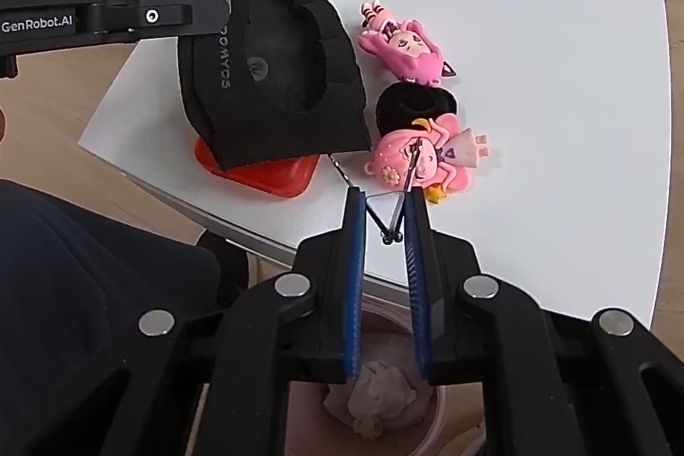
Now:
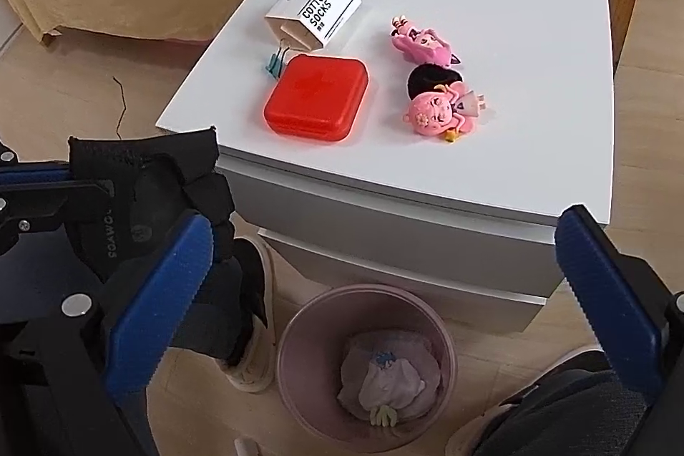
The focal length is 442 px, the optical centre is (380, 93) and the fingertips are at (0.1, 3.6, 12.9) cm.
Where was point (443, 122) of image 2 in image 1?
[423, 178]
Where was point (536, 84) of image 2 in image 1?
[563, 110]
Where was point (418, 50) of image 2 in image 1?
[393, 58]
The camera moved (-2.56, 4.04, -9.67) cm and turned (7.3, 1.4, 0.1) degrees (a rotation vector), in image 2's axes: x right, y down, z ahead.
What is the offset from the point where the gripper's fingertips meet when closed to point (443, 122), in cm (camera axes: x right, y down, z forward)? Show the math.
Match in image 1: (423, 178)
Lens distortion: small
With the camera's turn undone = (423, 178) rotated by (-7.3, -1.4, -0.1) degrees = (414, 238)
Parallax in y = 238 - 122 = 116 px
Pixels from centre = 238 - 93 = 145 px
Depth = (focal length × move down - pixels from centre × move ahead) / parallax = (442 × 4.04 - 145 × (-9.67)) / 116 = (1785.68 - (-1402.15)) / 116 = 3187.83 / 116 = 27.5 cm
Right of the camera = (x - centre x) × depth / focal length = (443 - 380) × 27.5 / 442 = 3.9 cm
Down from the camera = (y - centre y) × depth / focal length = (122 - 93) × 27.5 / 442 = 1.8 cm
Offset = (right, down, depth) - fingertips = (3.9, 1.8, 27.5) - (0.1, 3.6, 12.9) = (3.8, -1.8, 14.6) cm
Between the fingers? no
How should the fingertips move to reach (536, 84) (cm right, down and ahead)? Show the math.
Match in image 1: (563, 110)
Lens distortion: small
With the camera's turn undone = (563, 110) rotated by (-7.3, -1.4, -0.1) degrees = (553, 166)
Parallax in y = 166 - 84 = 82 px
Pixels from centre = 166 - 93 = 73 px
Depth = (focal length × move down - pixels from centre × move ahead) / parallax = (442 × 4.04 - 73 × (-9.67)) / 82 = (1785.68 - (-705.91)) / 82 = 2491.59 / 82 = 30.4 cm
Right of the camera ≈ 11.3 cm
Down from the camera ≈ -0.7 cm
Offset = (right, down, depth) - fingertips = (11.3, -0.7, 30.4) - (0.1, 3.6, 12.9) = (11.2, -4.3, 17.5) cm
Between the fingers? no
